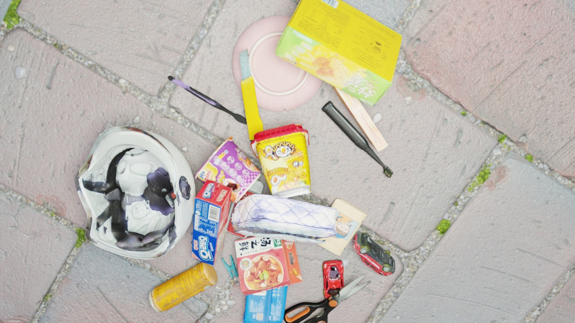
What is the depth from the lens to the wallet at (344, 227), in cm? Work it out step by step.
Edges: (352, 205), (325, 249)
Physical size across the view ≈ 11.5 cm
Size in the image = √((352 − 325)² + (249 − 205)²) = 52 px
Focal length ≈ 410 px
Distance = focal length × physical size / size in the image = 410 × 11.5 / 52 = 90.7 cm
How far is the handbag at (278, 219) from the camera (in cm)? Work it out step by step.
Edges: (232, 212), (336, 224)
Physical size across the view ≈ 21.1 cm
Size in the image = √((336 − 232)² + (224 − 212)²) = 105 px
Distance = focal length × physical size / size in the image = 410 × 21.1 / 105 = 82.4 cm
